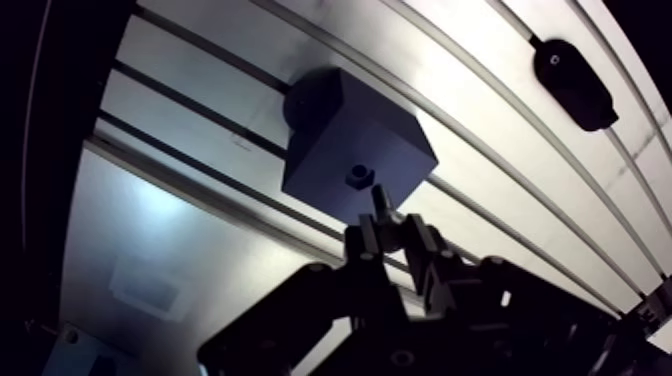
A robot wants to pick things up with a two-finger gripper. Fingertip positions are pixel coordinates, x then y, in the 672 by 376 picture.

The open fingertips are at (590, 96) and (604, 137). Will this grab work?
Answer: Yes

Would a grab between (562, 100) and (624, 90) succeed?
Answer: No

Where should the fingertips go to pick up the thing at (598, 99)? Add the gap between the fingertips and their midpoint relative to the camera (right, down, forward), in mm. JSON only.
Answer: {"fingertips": [[581, 124], [617, 86]], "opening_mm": 52, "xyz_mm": [244, -76, 265]}

